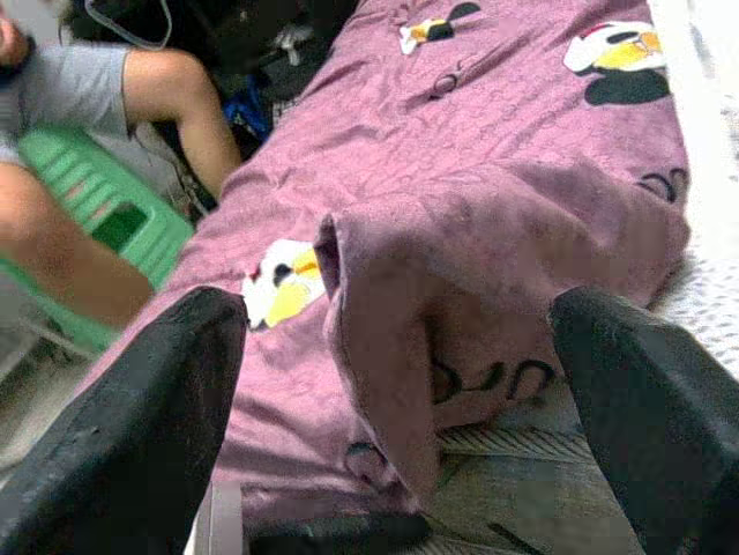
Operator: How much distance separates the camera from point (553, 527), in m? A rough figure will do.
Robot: around 0.21 meters
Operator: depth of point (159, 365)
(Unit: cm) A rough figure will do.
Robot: around 7 centimeters
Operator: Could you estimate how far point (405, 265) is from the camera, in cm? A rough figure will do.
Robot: around 15 centimeters
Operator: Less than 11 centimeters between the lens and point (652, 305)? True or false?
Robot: false
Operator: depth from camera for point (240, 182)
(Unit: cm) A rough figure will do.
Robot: around 58 centimeters
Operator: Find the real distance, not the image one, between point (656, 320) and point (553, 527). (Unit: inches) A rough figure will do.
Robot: around 7 inches
